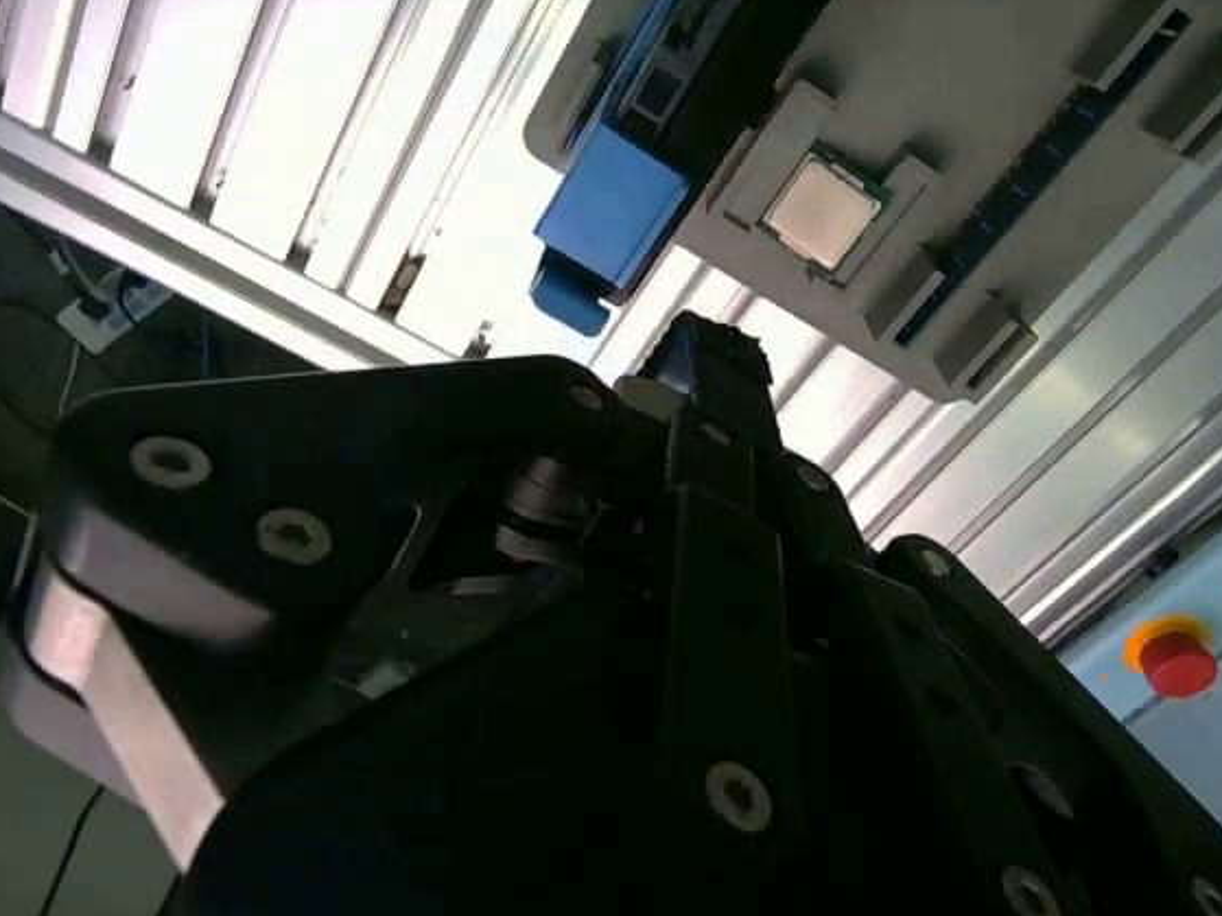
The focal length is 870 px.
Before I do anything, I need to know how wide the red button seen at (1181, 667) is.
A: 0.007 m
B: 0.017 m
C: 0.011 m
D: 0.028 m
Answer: D
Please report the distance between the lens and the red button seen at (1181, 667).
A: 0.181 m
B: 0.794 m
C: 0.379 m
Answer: C
